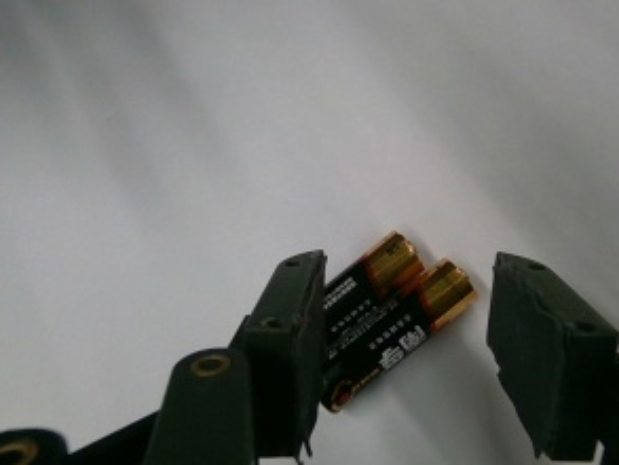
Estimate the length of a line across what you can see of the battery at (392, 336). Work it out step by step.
Real size ≈ 1.4 cm
Edge pixels: (373, 312), (407, 355)
Size in pixels = √((407 - 373)² + (355 - 312)²) = 55 px
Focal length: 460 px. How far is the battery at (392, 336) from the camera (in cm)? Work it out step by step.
Depth = focal length · real size / size in pixels = 460 · 1.4 / 55 = 11.7 cm
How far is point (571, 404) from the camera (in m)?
0.068
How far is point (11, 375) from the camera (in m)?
0.151
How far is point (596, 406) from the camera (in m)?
0.068
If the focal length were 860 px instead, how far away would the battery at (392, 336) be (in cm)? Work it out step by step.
Depth = focal length · real size / size in pixels = 860 · 1.4 / 55 = 21.9 cm
